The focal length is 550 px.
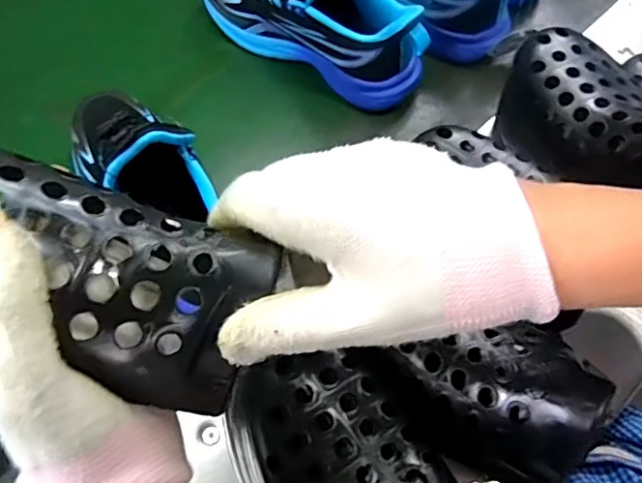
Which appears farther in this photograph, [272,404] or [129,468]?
[272,404]

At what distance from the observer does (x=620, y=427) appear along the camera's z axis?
1.423ft

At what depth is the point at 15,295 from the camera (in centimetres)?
17.9

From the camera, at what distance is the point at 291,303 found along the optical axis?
200 millimetres

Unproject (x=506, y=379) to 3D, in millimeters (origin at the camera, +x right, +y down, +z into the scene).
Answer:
(90, 67, 269)

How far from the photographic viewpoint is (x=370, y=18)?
0.539 meters

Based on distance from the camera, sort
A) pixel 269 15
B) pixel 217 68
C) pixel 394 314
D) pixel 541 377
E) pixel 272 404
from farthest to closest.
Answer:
pixel 217 68
pixel 269 15
pixel 272 404
pixel 541 377
pixel 394 314

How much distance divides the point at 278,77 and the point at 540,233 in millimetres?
443

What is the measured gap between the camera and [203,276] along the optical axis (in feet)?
0.683

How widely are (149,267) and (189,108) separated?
391mm

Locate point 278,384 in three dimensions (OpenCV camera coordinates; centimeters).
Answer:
(-2.2, 7.4, 29.0)

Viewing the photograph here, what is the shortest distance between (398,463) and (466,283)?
0.423 feet

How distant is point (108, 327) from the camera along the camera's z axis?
0.204 metres

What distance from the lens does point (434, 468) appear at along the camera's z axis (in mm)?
274

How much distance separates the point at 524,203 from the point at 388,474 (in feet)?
0.502

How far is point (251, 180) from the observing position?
216mm

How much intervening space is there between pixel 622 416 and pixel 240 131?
42.3 centimetres

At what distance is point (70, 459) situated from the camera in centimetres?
18.9

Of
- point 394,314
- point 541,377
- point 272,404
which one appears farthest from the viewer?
point 272,404

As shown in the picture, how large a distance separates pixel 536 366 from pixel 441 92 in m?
0.399

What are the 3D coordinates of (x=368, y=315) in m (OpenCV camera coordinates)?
(0.017, 0.025, 0.193)

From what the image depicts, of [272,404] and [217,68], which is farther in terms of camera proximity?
[217,68]

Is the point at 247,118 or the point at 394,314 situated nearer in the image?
the point at 394,314
